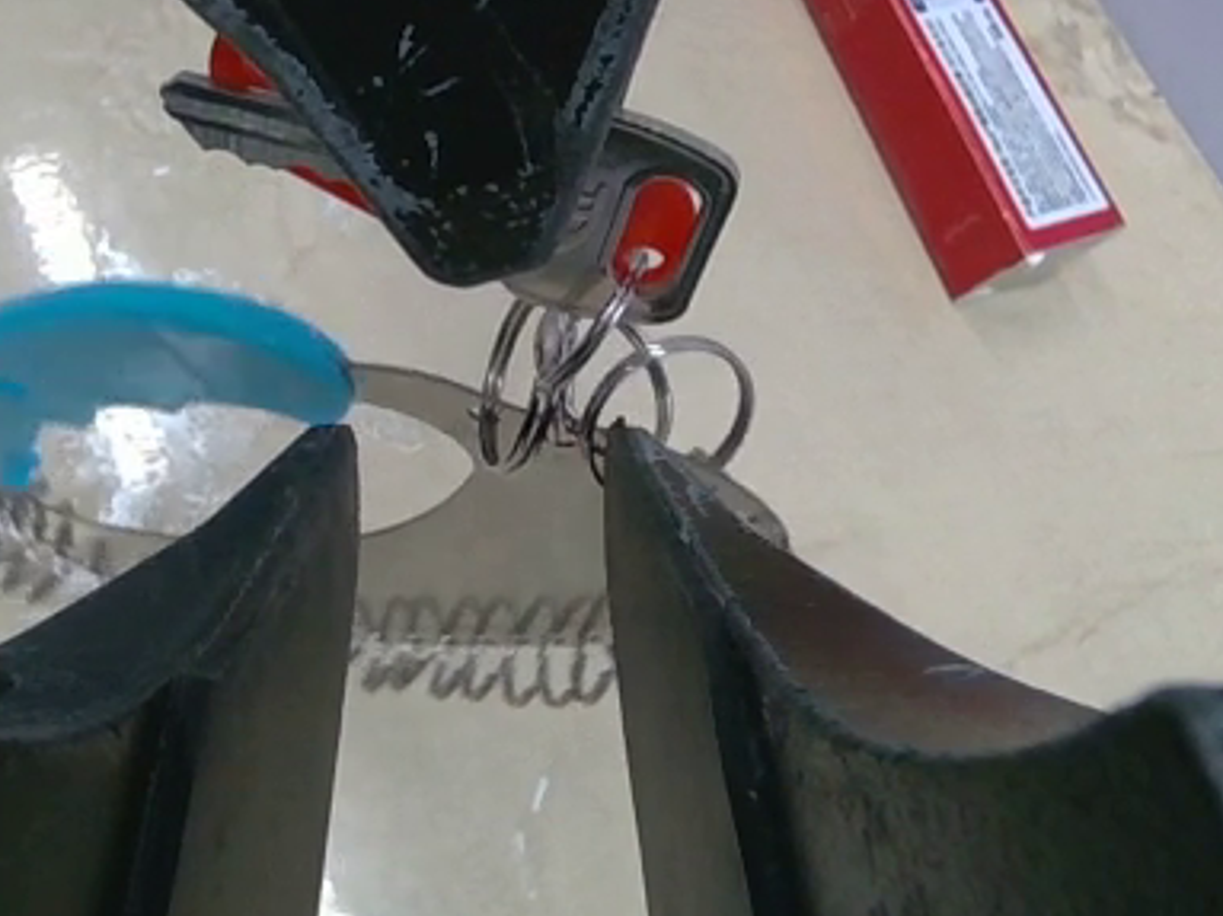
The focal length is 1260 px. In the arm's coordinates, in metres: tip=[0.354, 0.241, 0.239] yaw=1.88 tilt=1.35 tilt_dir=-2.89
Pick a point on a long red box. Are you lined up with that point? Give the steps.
Long red box: at (991, 170)
Going straight down, the gripper lands at: (263, 721)
Gap right in the picture ~ 0.230 m
Gap up in the picture ~ 0.186 m
Picture right, in the arm's axes = (cos(yaw), sin(yaw)) = (cos(1.88), sin(1.88)) = (-0.304, 0.953)
Picture up, in the arm's axes = (-sin(yaw), cos(yaw)) = (-0.953, -0.304)
Move = gap right * picture right + gap up * picture up = 0.230 * (-0.304, 0.953) + 0.186 * (-0.953, -0.304) = (-0.247, 0.163) m
Goal = tip + move = (0.354, 0.241) + (-0.247, 0.163) = (0.107, 0.404) m
Length of the move = sqrt((-0.247)**2 + 0.163**2) = 0.296 m
Lined up (within 0.02 m)? 0.296 >= 0.02, so no
